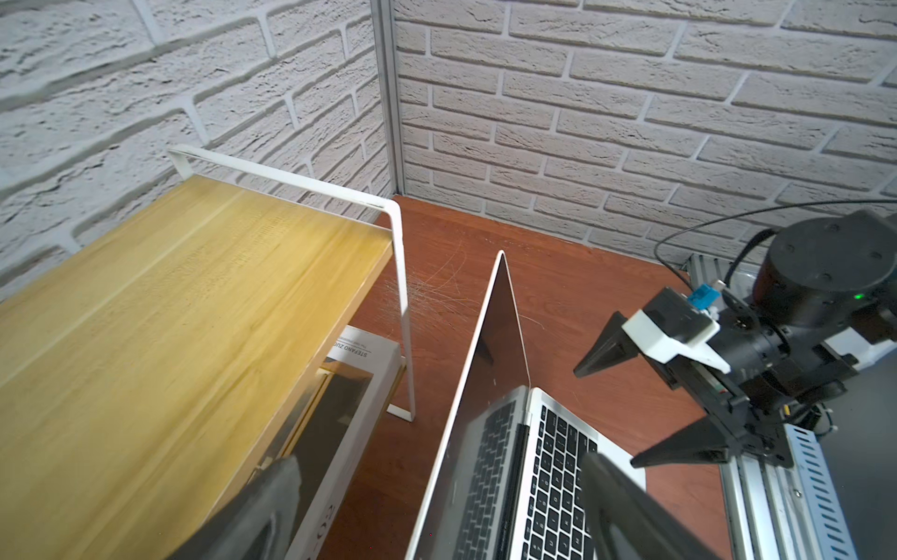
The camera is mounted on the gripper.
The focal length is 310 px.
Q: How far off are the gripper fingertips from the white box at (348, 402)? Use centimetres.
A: 22.7 centimetres
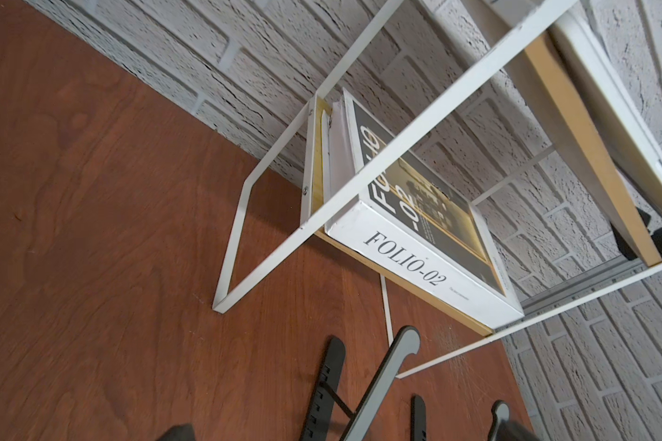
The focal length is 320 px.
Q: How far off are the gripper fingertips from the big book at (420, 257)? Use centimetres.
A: 19.9 centimetres
